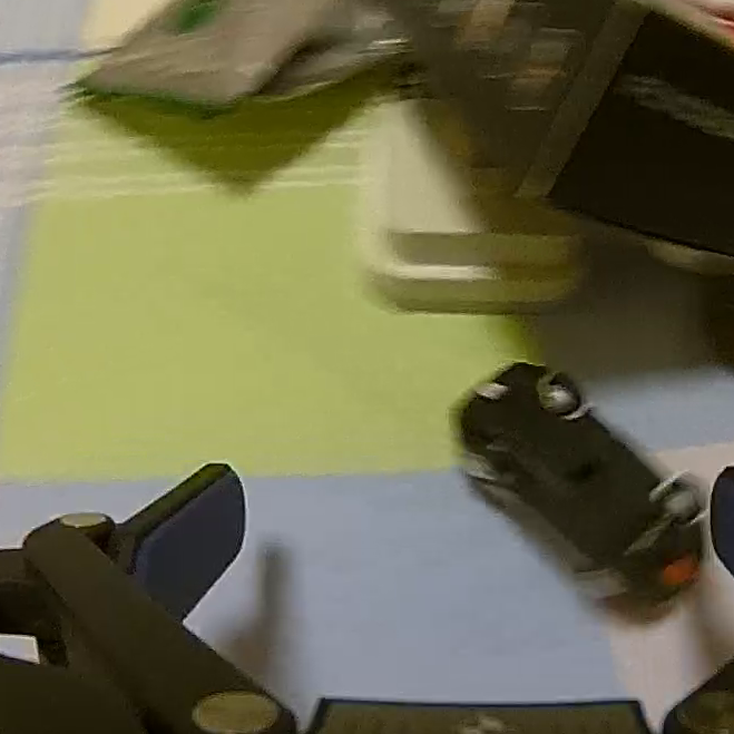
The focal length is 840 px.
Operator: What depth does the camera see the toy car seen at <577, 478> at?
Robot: 18.4 cm.
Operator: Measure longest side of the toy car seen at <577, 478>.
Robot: It comes to about 6.9 cm.
